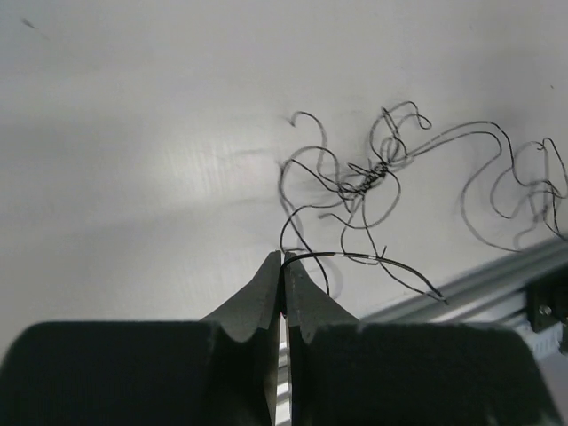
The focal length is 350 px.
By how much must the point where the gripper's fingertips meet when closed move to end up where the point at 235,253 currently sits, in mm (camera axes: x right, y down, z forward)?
(-31, 8, 139)

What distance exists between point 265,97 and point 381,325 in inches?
10.58

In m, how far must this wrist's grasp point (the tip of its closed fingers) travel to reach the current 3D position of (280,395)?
0.071

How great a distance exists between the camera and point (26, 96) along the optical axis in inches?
8.74

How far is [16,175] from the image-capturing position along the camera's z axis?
0.744 feet

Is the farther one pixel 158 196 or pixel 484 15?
pixel 484 15

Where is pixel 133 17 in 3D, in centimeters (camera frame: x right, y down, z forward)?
(-9.6, -14.2, 23.6)

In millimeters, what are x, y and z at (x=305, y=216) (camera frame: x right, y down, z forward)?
(27, -6, 306)

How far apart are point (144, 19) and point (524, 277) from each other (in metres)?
0.502

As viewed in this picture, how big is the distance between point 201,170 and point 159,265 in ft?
0.262

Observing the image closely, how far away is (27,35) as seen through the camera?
0.218 meters

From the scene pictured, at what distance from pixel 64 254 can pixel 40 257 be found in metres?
0.014

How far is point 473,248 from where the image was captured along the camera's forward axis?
15.32 inches

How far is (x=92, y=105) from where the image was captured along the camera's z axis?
0.235 meters

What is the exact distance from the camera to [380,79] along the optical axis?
312mm

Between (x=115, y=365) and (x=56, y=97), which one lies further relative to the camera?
(x=56, y=97)

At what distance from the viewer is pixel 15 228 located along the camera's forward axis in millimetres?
231

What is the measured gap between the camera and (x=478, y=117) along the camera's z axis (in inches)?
14.23

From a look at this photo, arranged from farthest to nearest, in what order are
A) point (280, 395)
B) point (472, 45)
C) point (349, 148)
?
point (472, 45) > point (349, 148) > point (280, 395)

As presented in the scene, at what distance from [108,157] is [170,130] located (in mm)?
47

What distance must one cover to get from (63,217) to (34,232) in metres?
0.020

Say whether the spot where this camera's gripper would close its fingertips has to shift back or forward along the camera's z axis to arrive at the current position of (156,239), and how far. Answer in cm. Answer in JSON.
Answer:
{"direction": "forward", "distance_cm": 11.4}

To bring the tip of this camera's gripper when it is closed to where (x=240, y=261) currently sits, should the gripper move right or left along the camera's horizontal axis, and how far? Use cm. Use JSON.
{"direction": "left", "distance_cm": 2.6}

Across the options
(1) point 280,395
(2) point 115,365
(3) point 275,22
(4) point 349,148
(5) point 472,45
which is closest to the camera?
(2) point 115,365

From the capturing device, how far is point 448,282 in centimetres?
38.3

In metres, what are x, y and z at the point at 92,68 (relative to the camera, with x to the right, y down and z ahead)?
(-0.122, -0.104, 0.232)

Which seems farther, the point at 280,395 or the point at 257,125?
the point at 257,125
